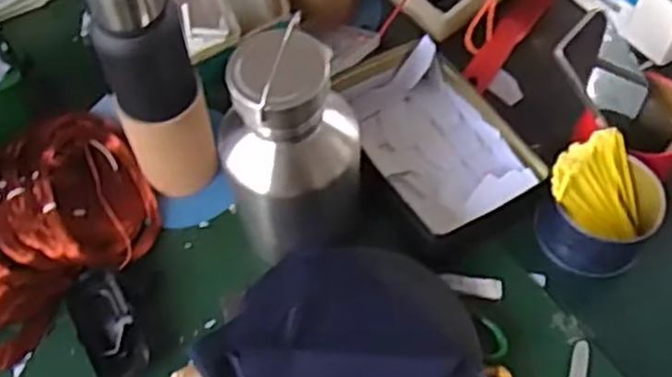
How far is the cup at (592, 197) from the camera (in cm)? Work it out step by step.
Edge pixels: (635, 156), (555, 264)
Actual size ~ 12.4 cm
Size in the image = sqrt((635 - 555)**2 + (264 - 156)**2) = 134 px
Focal length ~ 740 px
Distance = focal length * actual size / size in the image = 740 * 12.4 / 134 = 68.5 cm
